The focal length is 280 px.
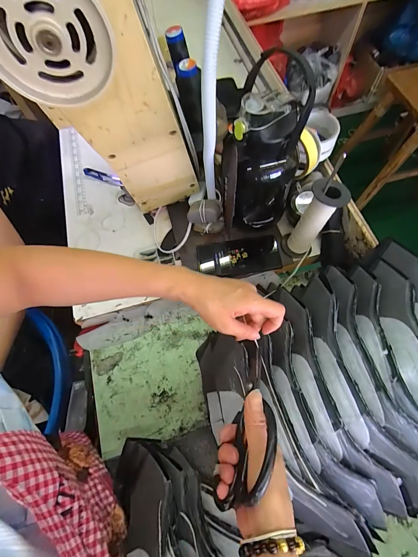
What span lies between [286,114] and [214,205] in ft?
0.628

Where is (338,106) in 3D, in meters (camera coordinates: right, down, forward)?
(0.875, -1.160, 1.860)

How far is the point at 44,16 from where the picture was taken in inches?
9.30

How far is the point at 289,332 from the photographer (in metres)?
0.395

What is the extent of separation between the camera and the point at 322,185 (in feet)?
1.378

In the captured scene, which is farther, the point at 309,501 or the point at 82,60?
the point at 309,501

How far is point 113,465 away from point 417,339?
46.3 centimetres

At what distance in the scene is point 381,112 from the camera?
127.3cm

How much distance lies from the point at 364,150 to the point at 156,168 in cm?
186.5

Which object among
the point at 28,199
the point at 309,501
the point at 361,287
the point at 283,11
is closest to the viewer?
the point at 309,501

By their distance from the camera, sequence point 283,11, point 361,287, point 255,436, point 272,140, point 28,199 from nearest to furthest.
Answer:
1. point 255,436
2. point 272,140
3. point 361,287
4. point 28,199
5. point 283,11

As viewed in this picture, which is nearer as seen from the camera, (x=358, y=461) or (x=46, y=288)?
(x=46, y=288)

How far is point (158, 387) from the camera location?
0.481 meters

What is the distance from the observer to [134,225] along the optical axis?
1.941 feet

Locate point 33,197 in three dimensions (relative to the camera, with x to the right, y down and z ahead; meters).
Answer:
(-0.443, -0.204, 0.694)

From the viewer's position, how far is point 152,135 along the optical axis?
413 millimetres

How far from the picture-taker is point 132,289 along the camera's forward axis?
325 millimetres

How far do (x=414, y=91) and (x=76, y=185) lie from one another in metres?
1.395

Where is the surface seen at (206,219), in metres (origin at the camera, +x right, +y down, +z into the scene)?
(-0.004, -0.114, 0.532)

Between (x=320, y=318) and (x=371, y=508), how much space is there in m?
0.229

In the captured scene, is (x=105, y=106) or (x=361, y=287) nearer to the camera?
(x=105, y=106)

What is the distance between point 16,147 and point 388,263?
857 mm

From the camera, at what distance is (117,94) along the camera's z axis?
0.343m
